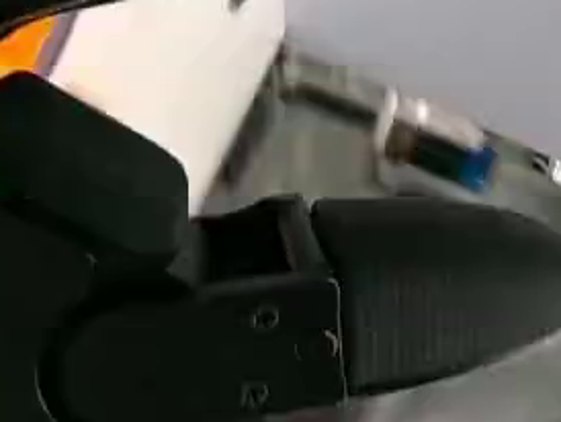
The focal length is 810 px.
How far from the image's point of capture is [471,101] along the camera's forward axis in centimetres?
77.3

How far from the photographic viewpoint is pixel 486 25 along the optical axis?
2.179 feet

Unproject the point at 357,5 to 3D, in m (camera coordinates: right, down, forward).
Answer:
(0.069, -0.186, 0.713)

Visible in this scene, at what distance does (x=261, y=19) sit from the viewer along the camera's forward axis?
2.391 feet

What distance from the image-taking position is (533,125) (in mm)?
764

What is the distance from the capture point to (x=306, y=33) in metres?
0.785

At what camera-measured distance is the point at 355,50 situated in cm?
77.5

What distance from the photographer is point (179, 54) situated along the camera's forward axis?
1.887ft

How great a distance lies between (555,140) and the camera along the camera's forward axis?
0.769m

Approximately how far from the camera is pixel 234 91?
0.734m
